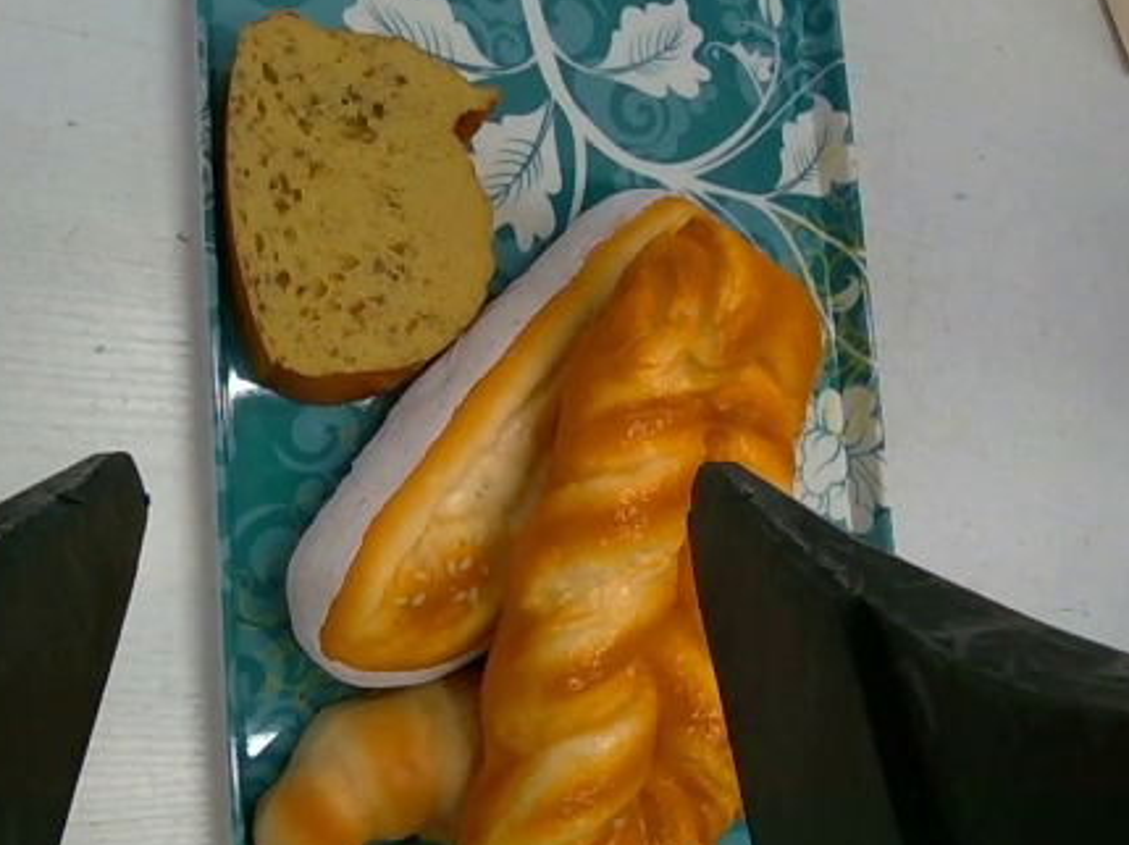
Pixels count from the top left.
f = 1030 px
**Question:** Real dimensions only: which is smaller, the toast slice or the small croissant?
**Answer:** the small croissant

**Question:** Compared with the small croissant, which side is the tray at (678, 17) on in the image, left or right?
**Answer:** right

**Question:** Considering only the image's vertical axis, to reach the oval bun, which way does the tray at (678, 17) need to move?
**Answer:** down

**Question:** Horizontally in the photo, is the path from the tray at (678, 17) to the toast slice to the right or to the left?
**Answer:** left

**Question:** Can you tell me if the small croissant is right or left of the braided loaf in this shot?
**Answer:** left

